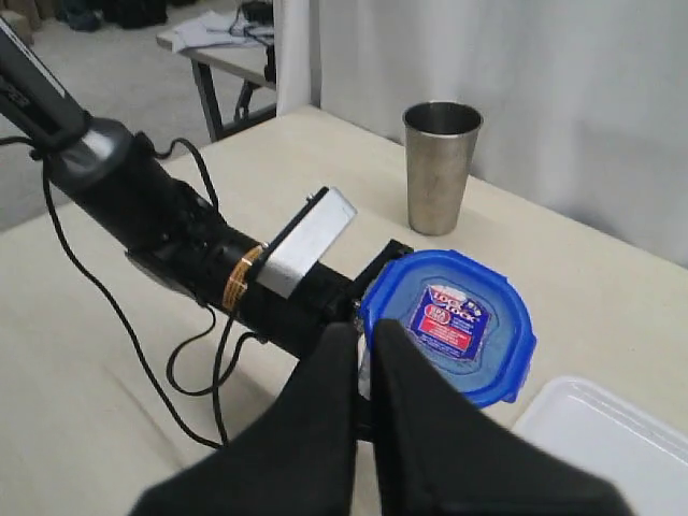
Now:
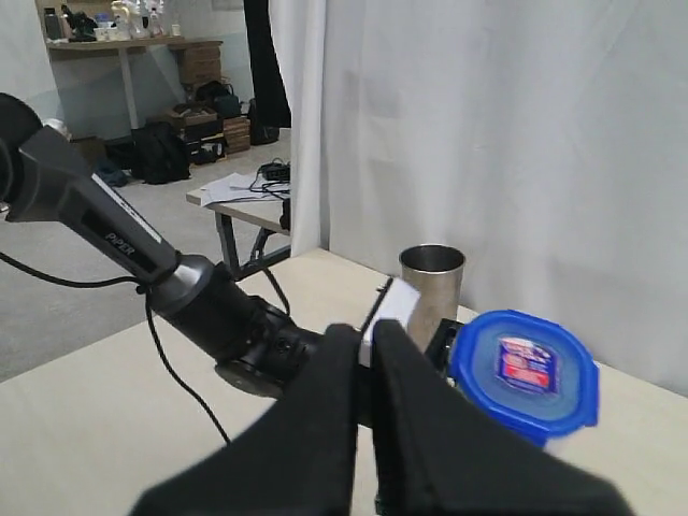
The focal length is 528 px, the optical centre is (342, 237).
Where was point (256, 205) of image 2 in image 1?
[237, 53]
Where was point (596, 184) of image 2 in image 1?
[652, 27]
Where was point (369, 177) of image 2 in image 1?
[368, 18]
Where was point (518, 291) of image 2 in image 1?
[537, 159]
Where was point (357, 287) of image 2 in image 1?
[350, 153]
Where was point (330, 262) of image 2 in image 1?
[321, 123]
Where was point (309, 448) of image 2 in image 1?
on the gripper
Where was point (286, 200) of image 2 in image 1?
[270, 47]
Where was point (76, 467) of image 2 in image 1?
[40, 348]
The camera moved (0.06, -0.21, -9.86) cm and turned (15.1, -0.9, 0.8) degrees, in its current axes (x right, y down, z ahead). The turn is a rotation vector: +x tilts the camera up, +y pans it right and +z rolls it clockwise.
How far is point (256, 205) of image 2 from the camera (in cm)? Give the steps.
Match in image 1: (237, 53)
Lens distortion: small
Without the rotation = (237, 53) rotated by (-15.1, 0.9, -0.8) degrees = (249, 201)
Disparity in x = 249 - 256 = -7 px, too small to triangulate
Depth by eye ≈ 148.9 cm
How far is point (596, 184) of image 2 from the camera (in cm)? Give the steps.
Match in image 1: (652, 27)
Lens distortion: small
Without the rotation = (652, 27) rotated by (-15.1, 0.9, -0.8) degrees = (640, 171)
Disparity in x = 640 - 596 = 44 px
Pixels from centre = 640 - 342 = 298 px
Depth = (focal length × move right - pixels from centre × move ahead) / disparity = (528 × 0.06 - 298 × (-9.86)) / 44 = (31.68 - (-2938.28)) / 44 = 2969.96 / 44 = 67.5 cm
